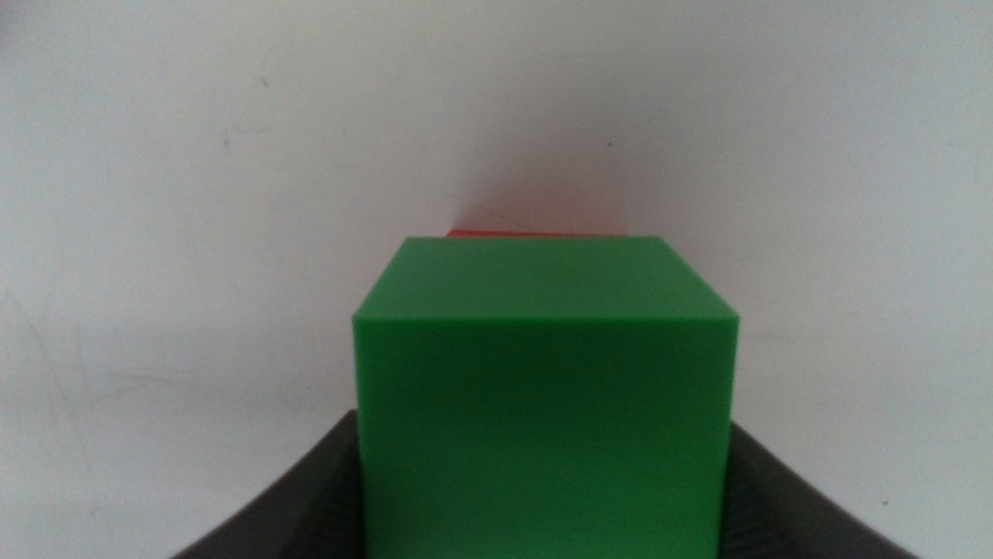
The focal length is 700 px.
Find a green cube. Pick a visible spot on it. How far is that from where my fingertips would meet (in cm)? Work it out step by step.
Where the fingertips would meet: pixel (536, 466), depth ~ 11.9 cm
Green cube: pixel (543, 406), depth ~ 10.0 cm
Ahead = object depth - fingertip depth = 10.0 - 11.9 = -1.9 cm
Right of the fingertips ~ 0.0 cm
Down from the fingertips ~ -1.4 cm
Total distance = sqrt(ahead**2 + right**2 + down**2) = sqrt((-1.9)**2 + 0.0**2 + (-1.4)**2) = 2.4 cm
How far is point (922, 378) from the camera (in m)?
0.19
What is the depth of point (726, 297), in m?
0.19
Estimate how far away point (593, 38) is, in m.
0.18
